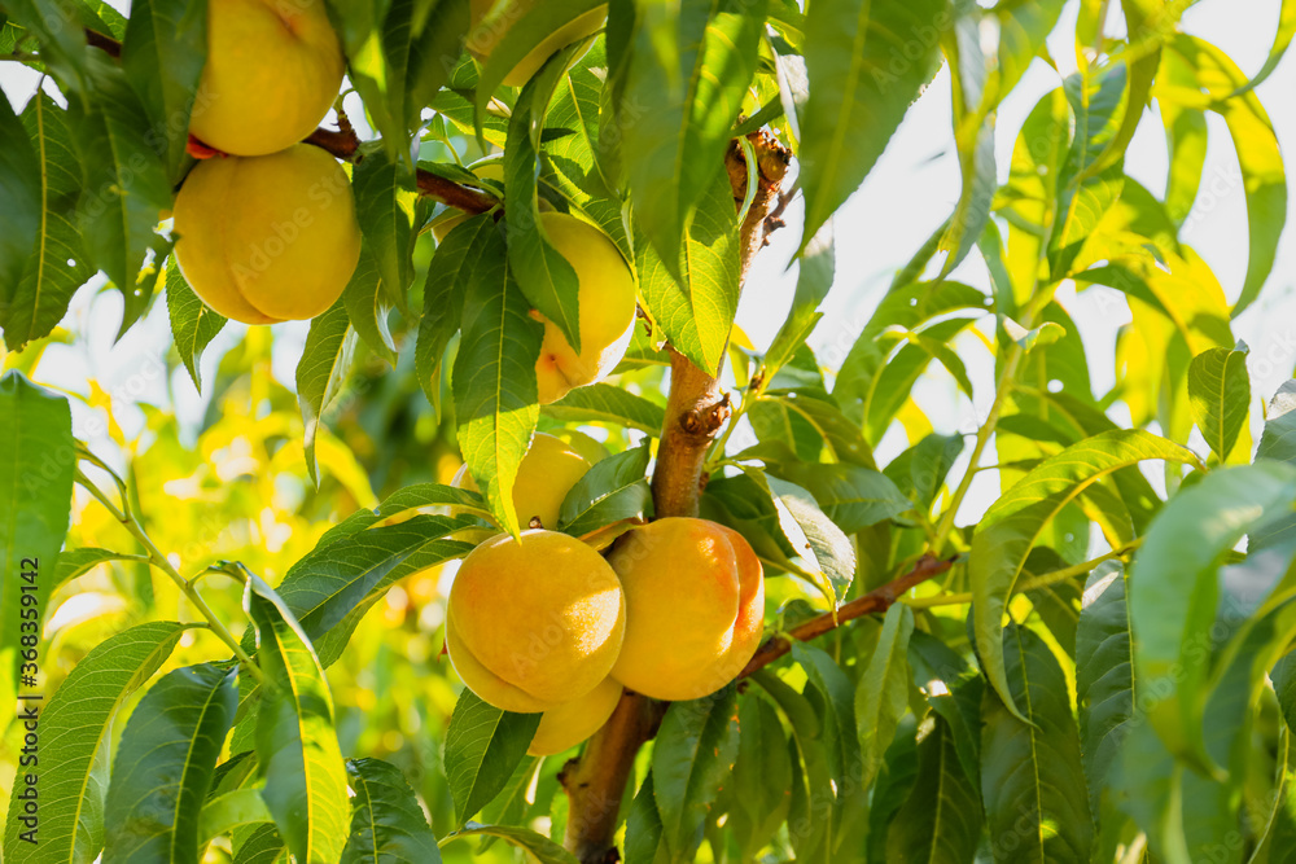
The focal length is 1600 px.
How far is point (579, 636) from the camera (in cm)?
63.6
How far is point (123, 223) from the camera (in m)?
0.51
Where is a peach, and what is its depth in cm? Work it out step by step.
Location: (267, 233)
Opposite edges: (175, 245), (359, 226)
Apparent size = sqrt((359 - 175)^2 + (245 - 226)^2) = 185 px
True size ≈ 6.7 cm
Distance = focal length * true size / apparent size = 1600 * 6.7 / 185 = 57.9 cm
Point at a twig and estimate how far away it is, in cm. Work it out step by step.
Location: (849, 612)
Opposite edges: (740, 674), (955, 557)
Apparent size = sqrt((955 - 740)^2 + (674 - 557)^2) = 245 px
True size ≈ 11.9 cm
Distance = focal length * true size / apparent size = 1600 * 11.9 / 245 = 77.7 cm
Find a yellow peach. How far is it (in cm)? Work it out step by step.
Location: (592, 310)
Opposite edges: (579, 386), (594, 227)
Apparent size = sqrt((594 - 579)^2 + (386 - 227)^2) = 160 px
True size ≈ 6.4 cm
Distance = focal length * true size / apparent size = 1600 * 6.4 / 160 = 64.0 cm
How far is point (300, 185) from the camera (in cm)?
57.4
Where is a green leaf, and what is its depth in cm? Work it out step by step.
Location: (495, 377)
Opposite edges: (493, 232), (503, 527)
Apparent size = sqrt((503 - 493)^2 + (527 - 232)^2) = 295 px
True size ≈ 10.9 cm
Distance = focal length * true size / apparent size = 1600 * 10.9 / 295 = 59.1 cm
